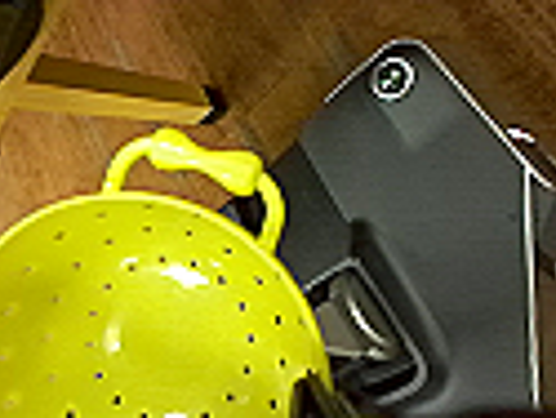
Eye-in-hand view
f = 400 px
When you look at this photo, can you tell me which of the two, the surface at 233,117 or the yellow perforated bowl at 126,322, is positioned farther away from the camera that took it?
(a) the yellow perforated bowl at 126,322 (b) the surface at 233,117
(b) the surface at 233,117
need distance the yellow perforated bowl at 126,322 to the surface at 233,117
(a) 0.455 m (b) 0.980 m
(b) 0.980 m
Estimate how far from the lens the surface at 42,371 is.
(a) 0.076 m (b) 0.042 m (c) 0.023 m (d) 0.137 m
(d) 0.137 m
Pick the nearer of the surface at 278,20 and the surface at 20,180.
(a) the surface at 20,180 (b) the surface at 278,20
(b) the surface at 278,20
